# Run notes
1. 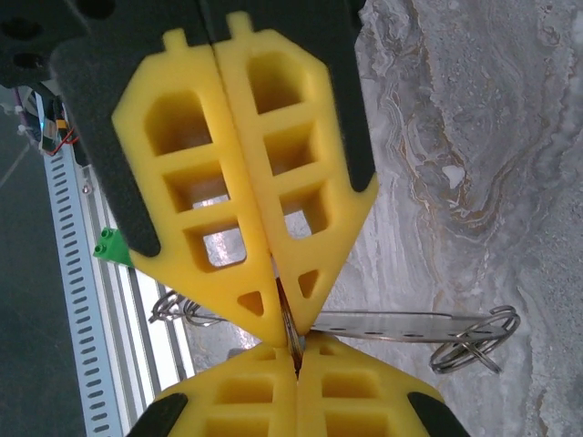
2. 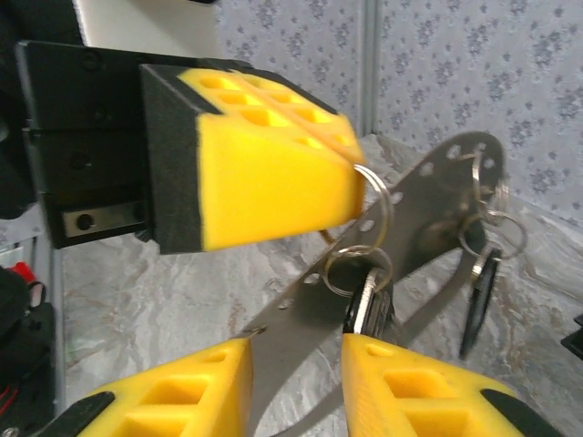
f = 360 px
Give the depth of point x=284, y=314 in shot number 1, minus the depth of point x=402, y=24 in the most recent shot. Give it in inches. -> -25.5 in
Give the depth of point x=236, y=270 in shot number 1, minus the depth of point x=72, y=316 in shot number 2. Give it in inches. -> -16.6 in
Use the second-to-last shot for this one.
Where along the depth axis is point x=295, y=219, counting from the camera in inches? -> 13.6 in
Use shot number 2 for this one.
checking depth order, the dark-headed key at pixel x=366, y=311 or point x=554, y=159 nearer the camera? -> The dark-headed key at pixel x=366, y=311
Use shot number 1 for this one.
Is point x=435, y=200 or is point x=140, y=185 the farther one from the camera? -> Point x=435, y=200
